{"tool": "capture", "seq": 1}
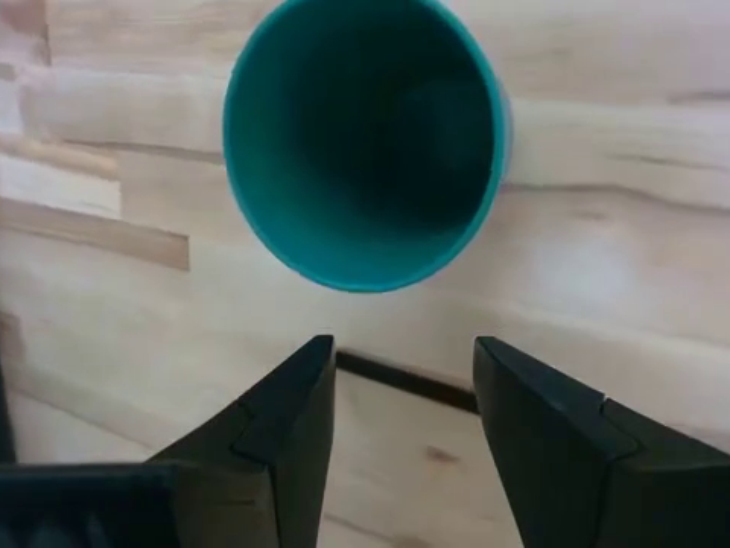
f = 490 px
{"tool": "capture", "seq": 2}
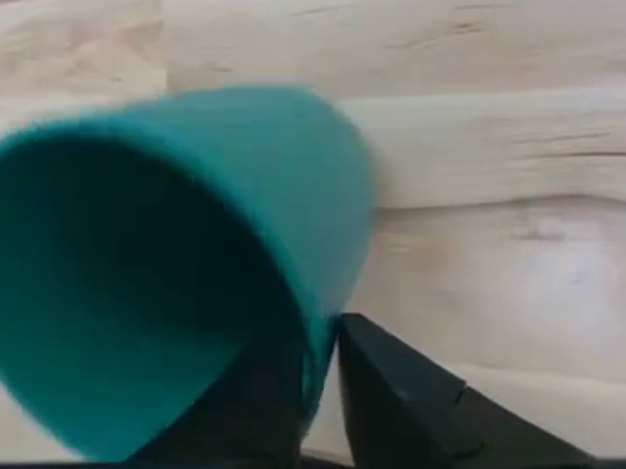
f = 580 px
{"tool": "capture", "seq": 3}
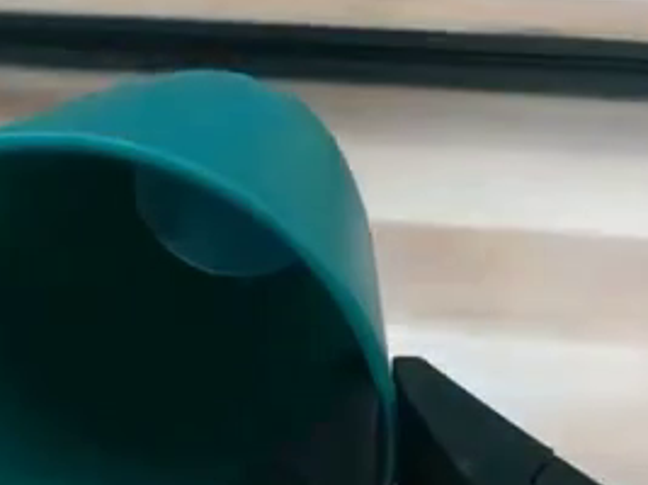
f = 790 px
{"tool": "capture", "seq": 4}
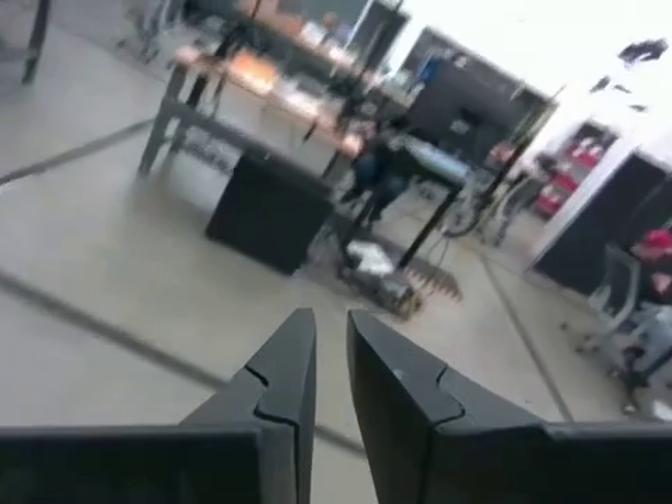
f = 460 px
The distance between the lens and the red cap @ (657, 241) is 429.3 cm.
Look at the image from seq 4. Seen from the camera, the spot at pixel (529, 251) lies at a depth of 585.5 cm.
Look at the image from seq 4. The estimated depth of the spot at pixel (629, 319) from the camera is 416.6 cm.
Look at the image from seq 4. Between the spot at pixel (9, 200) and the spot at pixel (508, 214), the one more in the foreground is the spot at pixel (9, 200).
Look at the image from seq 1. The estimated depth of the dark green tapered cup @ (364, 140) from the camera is 20.7 cm.
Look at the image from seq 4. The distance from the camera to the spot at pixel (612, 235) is 514.9 cm.
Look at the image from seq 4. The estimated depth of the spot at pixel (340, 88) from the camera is 302.3 cm.
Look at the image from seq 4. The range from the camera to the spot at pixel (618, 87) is 483.7 cm.
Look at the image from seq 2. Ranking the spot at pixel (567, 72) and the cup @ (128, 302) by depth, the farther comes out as the spot at pixel (567, 72).
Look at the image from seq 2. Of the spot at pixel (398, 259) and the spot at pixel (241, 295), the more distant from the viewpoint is the spot at pixel (398, 259).
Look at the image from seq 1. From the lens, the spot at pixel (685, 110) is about 17.8 cm away.
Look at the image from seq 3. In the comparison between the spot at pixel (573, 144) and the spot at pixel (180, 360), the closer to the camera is the spot at pixel (180, 360).
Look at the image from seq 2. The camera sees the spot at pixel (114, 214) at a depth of 13.5 cm.
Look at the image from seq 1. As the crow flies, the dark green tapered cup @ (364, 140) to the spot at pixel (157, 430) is 26.2 cm.
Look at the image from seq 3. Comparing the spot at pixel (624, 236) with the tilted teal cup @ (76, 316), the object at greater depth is the spot at pixel (624, 236).
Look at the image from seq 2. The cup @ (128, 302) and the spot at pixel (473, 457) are 9.4 cm apart.
